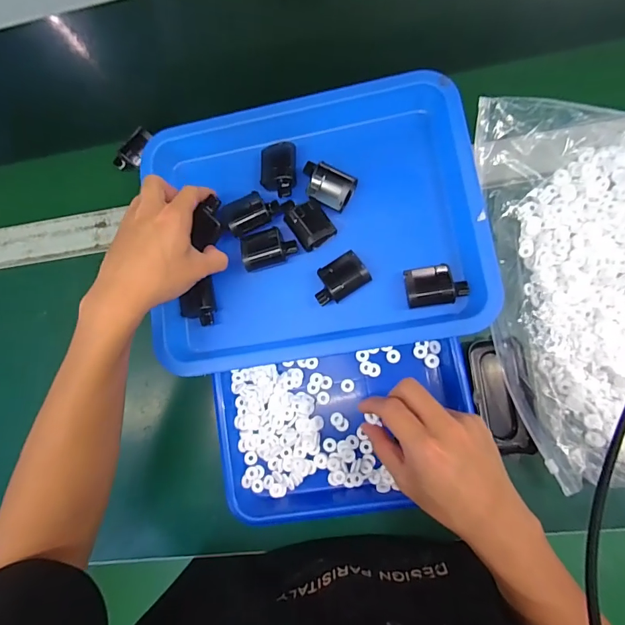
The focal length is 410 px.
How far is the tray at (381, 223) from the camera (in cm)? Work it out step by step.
Edges: (151, 315), (498, 263)
Actual size: about 35.7 cm
Size in pixels = sqrt((498 - 151)^2 + (315 - 263)^2) = 351 px
Distance = focal length * actual size / size in pixels = 410 * 35.7 / 351 = 41.7 cm
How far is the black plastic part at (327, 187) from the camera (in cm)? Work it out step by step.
Edges: (303, 170), (352, 194)
Actual size: about 5.6 cm
Size in pixels = sqrt((352 - 303)^2 + (194 - 170)^2) = 55 px
Distance = focal length * actual size / size in pixels = 410 * 5.6 / 55 = 41.7 cm
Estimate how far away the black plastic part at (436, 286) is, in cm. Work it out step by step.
Edges: (405, 291), (467, 281)
Actual size: about 5.9 cm
Size in pixels = sqrt((467 - 405)^2 + (291 - 281)^2) = 63 px
Distance = focal length * actual size / size in pixels = 410 * 5.9 / 63 = 38.4 cm
